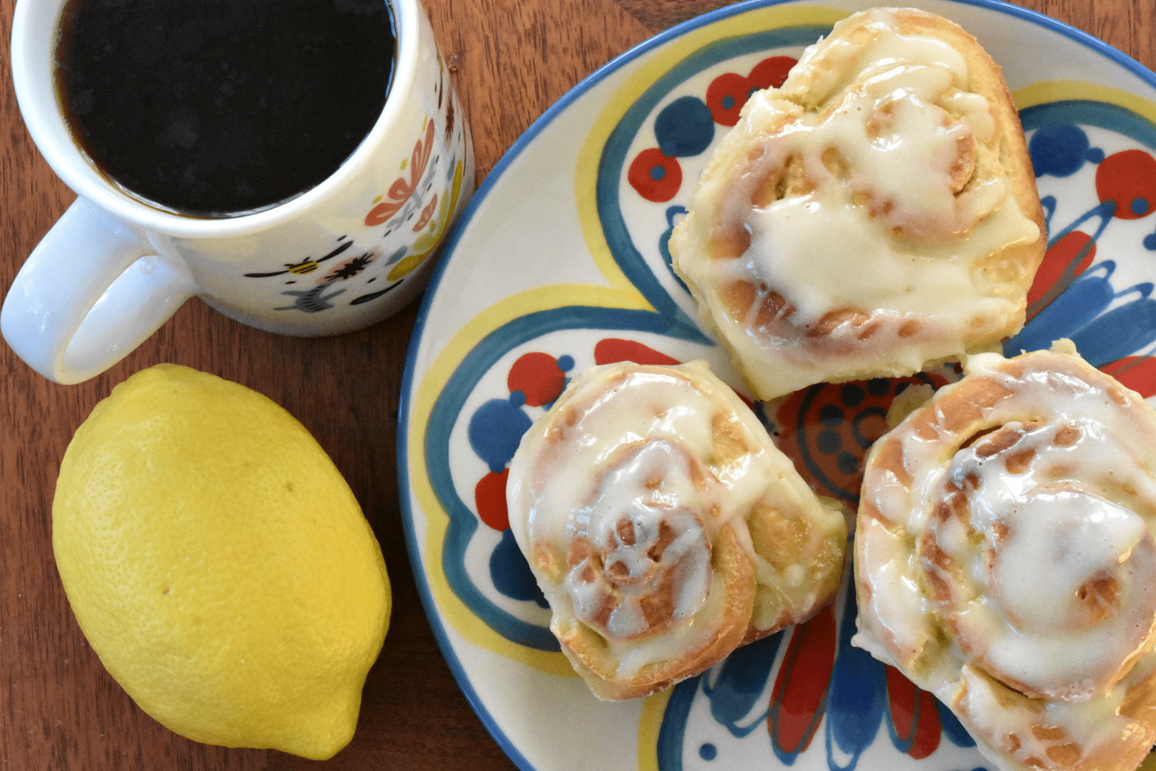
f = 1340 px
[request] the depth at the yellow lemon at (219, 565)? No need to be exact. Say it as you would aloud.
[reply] twenty-six centimetres
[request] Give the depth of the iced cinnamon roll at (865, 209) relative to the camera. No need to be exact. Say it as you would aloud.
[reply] twenty-seven centimetres
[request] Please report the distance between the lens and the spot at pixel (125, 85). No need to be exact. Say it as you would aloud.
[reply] twenty-five centimetres
